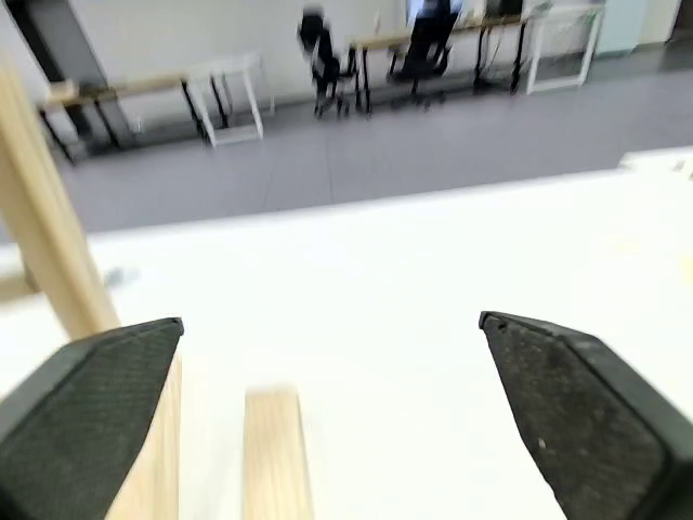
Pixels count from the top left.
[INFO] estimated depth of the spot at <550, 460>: 68mm
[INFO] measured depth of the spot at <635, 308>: 281mm
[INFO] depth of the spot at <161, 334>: 89mm
